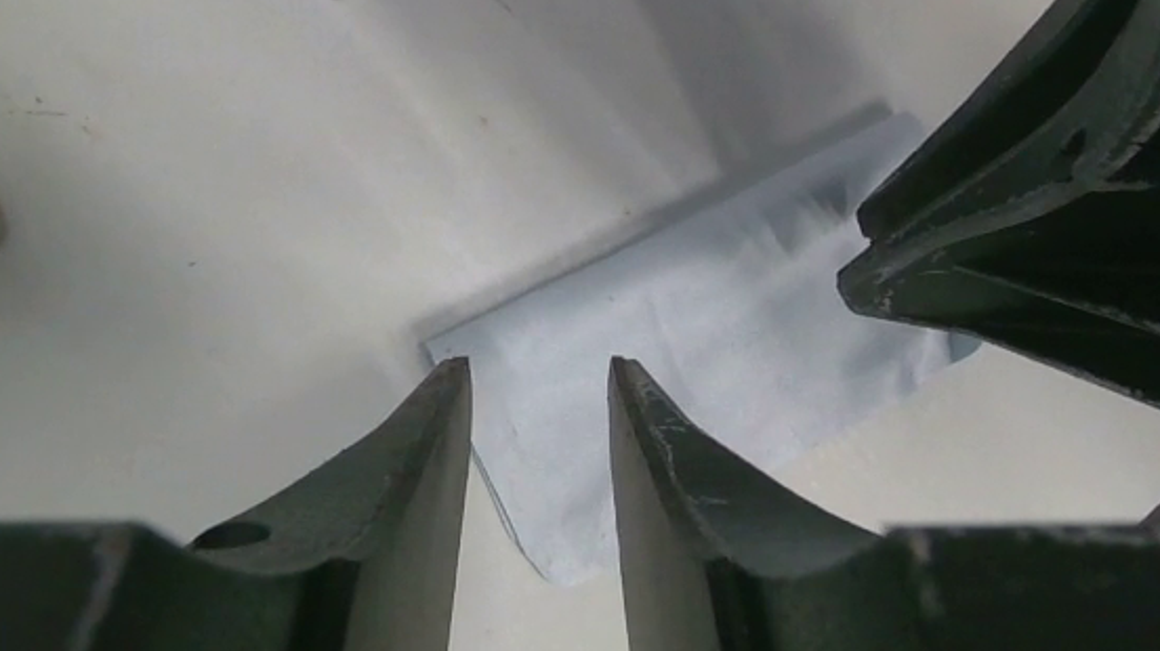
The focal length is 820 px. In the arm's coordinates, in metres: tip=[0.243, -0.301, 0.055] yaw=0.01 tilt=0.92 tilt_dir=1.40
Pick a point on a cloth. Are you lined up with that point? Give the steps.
Cloth: at (723, 303)
Spot straight below the gripper: (498, 338)
Gap right in the picture ≈ 0.057 m
Gap up in the picture ≈ 0.006 m
Picture right, in the arm's axes = (cos(yaw), sin(yaw)) = (cos(0.01), sin(0.01)) = (1.000, 0.010)
Picture up, in the arm's axes = (-sin(yaw), cos(yaw)) = (-0.010, 1.000)
Move = gap right × picture right + gap up × picture up = 0.057 × (1.000, 0.010) + 0.006 × (-0.010, 1.000) = (0.057, 0.007) m
New position = tip + move = (0.243, -0.301) + (0.057, 0.007) = (0.300, -0.294) m
Length of the move = √(0.057² + 0.007²) = 0.057 m
Lined up (within 0.02 m)? 0.057 ≥ 0.02, so no
